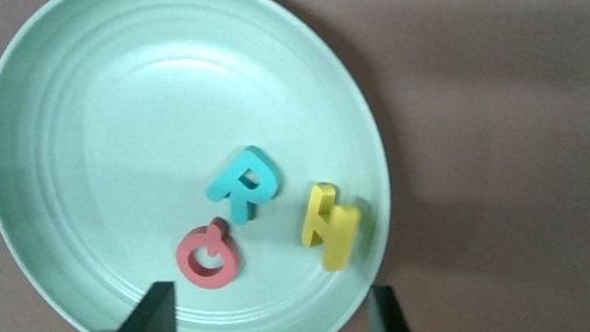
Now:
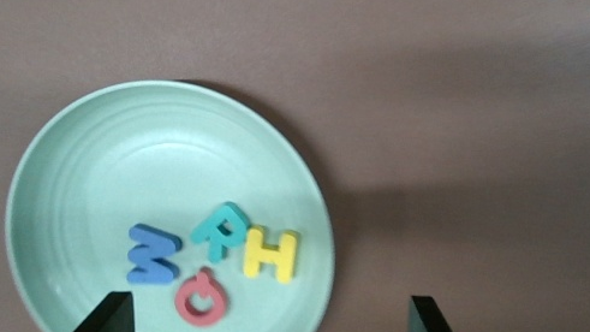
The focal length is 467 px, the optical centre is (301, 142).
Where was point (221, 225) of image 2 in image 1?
[244, 175]
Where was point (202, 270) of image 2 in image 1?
[214, 222]
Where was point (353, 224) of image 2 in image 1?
[415, 195]
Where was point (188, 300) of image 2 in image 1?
[192, 253]
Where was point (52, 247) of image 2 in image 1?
[38, 171]
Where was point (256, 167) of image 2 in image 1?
[300, 106]
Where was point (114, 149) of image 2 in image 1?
[121, 60]
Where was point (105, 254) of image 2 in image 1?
[101, 188]
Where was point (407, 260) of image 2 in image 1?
[477, 249]
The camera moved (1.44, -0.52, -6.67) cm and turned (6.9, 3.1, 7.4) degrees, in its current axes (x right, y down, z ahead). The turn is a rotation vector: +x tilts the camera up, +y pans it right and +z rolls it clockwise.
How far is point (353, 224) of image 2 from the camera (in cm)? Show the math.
In image 1: (415, 195)
Lens distortion: small
With the camera's turn undone = (415, 195) rotated by (-6.9, -3.1, -7.4) degrees = (400, 238)
Parallax in x = 400 - 353 = 47 px
Pixels from centre = 400 - 301 = 99 px
Depth = (focal length × move right - pixels from centre × move ahead) / parallax = (467 × 1.44 - 99 × (-6.67)) / 47 = (672.48 - (-660.33)) / 47 = 1332.81 / 47 = 28.4 cm
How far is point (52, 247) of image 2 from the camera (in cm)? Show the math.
In image 1: (38, 171)
Lens distortion: small
With the camera's turn undone = (38, 171) rotated by (-6.9, -3.1, -7.4) degrees = (8, 267)
Parallax in x = 8 - 52 = -44 px
Pixels from centre = 8 - 301 = -293 px
Depth = (focal length × move right - pixels from centre × move ahead) / parallax = (467 × 1.44 - (-293) × (-6.67)) / (-44) = (672.48 - 1954.31) / (-44) = -1281.83 / (-44) = 29.1 cm
